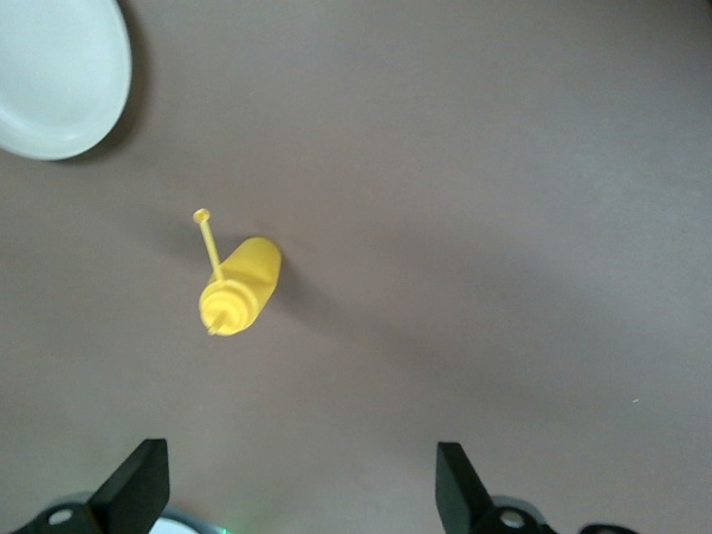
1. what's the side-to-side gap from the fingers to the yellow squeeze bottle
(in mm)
Left: 66 mm.
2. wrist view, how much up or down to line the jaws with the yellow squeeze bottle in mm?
Up: 35 mm.
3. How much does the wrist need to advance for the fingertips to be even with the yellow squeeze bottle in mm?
232 mm.
